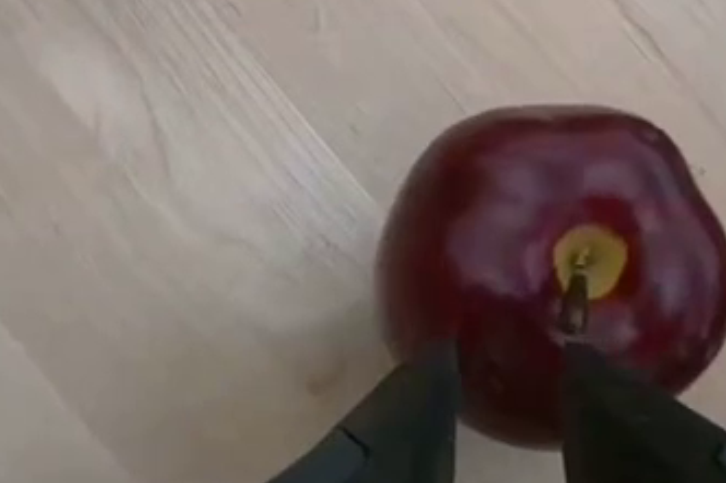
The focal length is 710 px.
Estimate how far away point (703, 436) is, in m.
0.074
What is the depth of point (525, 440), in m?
0.133
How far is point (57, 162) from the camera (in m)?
0.186
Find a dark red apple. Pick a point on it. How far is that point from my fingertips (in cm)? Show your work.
Where the fingertips would meet: pixel (519, 367), depth ≈ 10.9 cm
Dark red apple: pixel (554, 265), depth ≈ 12.3 cm
Ahead = object depth - fingertip depth = 12.3 - 10.9 = 1.4 cm
Right of the fingertips ≈ 0.7 cm
Down from the fingertips ≈ -1.5 cm
Total distance = √(ahead² + right² + down²) = √(1.4² + 0.7² + (-1.5)²) = 2.2 cm
